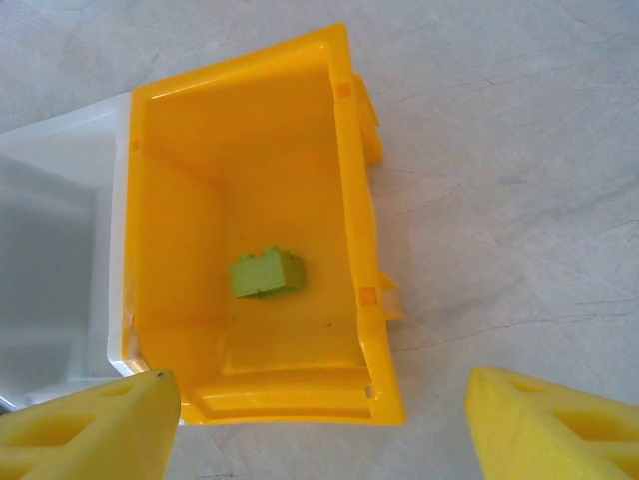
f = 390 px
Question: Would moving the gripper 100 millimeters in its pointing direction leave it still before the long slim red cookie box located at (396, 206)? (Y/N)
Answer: This photo doesn't show any long slim red cookie box.

Question: How far away from the fingertips is the yellow bin located at (250, 130)? A rough figure will do.
Answer: 190 millimeters

